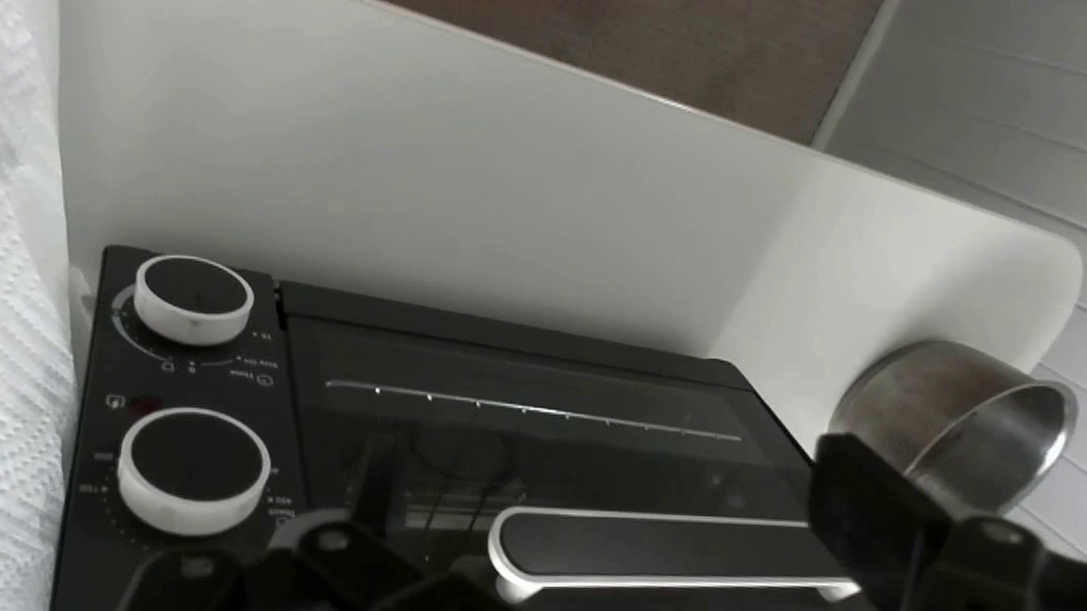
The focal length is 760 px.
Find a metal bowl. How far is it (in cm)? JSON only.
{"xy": [986, 456], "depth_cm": 54.3}
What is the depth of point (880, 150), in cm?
119.4
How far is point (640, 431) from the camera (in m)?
0.379
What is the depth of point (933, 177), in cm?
111.3
